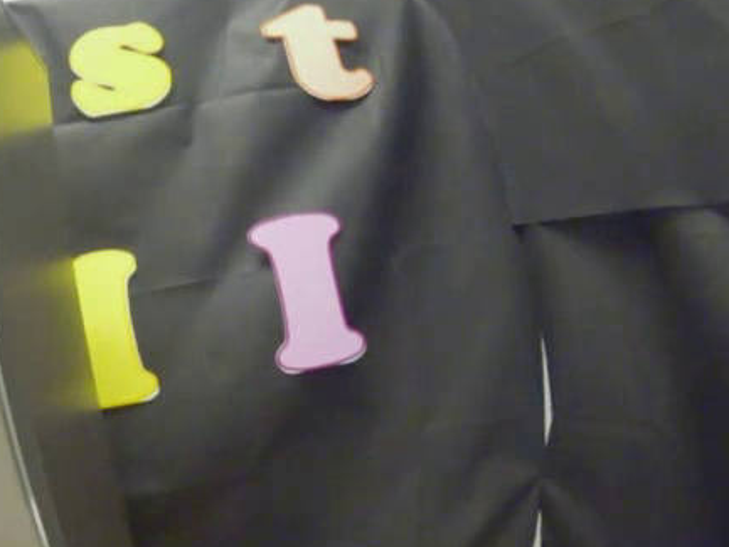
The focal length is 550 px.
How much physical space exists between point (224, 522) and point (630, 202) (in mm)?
904

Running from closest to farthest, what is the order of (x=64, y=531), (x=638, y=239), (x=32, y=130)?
(x=64, y=531), (x=32, y=130), (x=638, y=239)

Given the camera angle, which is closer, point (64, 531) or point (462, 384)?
point (64, 531)

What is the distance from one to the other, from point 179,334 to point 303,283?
0.764ft

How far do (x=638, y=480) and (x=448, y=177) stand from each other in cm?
66.8

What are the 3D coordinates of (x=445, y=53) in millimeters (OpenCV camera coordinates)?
(204, -533, 1051)

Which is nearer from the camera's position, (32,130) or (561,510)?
(32,130)

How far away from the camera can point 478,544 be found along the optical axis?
89.3 centimetres

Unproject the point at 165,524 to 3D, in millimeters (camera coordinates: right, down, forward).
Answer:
(-328, 485, 780)

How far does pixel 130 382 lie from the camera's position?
811mm

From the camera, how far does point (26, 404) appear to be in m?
0.332

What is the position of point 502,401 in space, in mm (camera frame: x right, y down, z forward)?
(260, 244, 939)

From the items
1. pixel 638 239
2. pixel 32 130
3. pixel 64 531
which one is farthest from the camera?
pixel 638 239

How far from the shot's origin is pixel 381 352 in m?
0.930

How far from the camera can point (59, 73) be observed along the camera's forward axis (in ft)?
2.783

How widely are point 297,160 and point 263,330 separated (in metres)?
0.359

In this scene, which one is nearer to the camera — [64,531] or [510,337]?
[64,531]

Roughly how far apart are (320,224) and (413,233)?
0.167 meters

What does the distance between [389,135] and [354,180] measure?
0.131m

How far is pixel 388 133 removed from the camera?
39.20 inches

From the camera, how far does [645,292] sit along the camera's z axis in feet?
2.476

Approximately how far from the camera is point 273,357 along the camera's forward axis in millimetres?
883

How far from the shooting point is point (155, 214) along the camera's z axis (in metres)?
0.881
